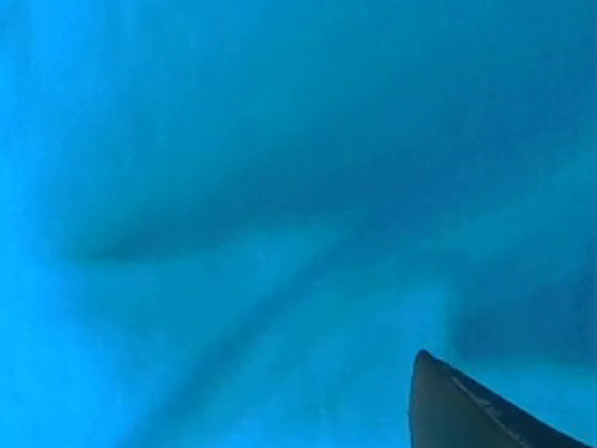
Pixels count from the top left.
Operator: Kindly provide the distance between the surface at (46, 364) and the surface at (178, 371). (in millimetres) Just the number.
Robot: 29
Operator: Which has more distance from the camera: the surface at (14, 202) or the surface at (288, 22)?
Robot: surface at (14, 202)
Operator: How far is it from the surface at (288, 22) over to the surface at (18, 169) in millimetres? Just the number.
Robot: 58
